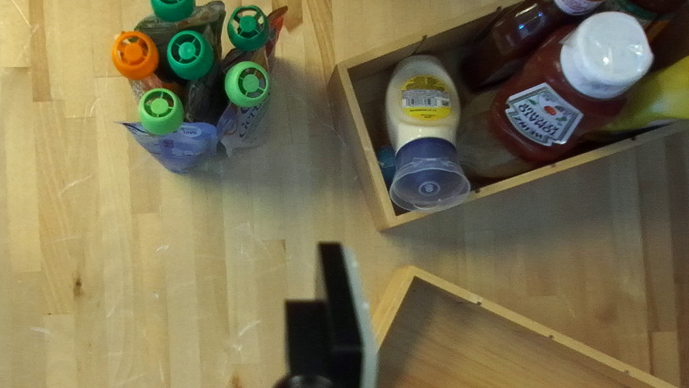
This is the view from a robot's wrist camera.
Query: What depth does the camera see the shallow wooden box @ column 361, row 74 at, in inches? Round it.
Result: 24 in.
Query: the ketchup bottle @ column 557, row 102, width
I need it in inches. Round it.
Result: 3 in.
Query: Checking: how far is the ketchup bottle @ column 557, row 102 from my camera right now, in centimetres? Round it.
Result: 50 cm.
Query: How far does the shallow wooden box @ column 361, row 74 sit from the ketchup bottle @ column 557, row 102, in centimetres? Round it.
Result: 17 cm.
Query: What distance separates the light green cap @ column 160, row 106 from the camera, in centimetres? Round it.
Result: 49 cm.
